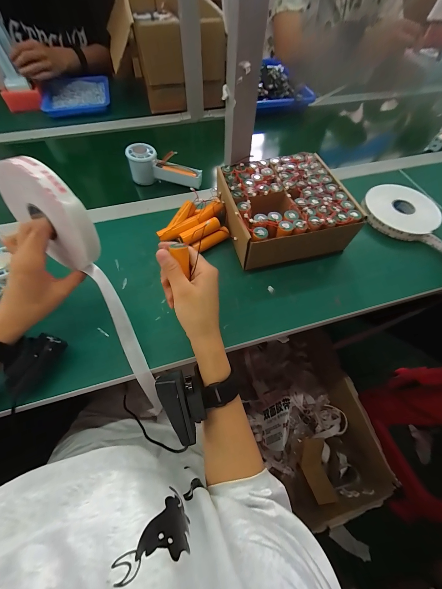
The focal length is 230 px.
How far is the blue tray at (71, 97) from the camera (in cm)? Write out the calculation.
Edges: (41, 100), (110, 93)
True size: about 19.9 cm
Size in the image = sqrt((110 - 41)^2 + (100 - 93)^2) = 69 px
Distance = focal length * true size / size in the image = 230 * 19.9 / 69 = 66.3 cm
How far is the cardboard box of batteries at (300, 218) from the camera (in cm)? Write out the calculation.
Edges: (227, 228), (357, 201)
True size: about 23.3 cm
Size in the image = sqrt((357 - 227)^2 + (228 - 201)^2) = 133 px
Distance = focal length * true size / size in the image = 230 * 23.3 / 133 = 40.3 cm
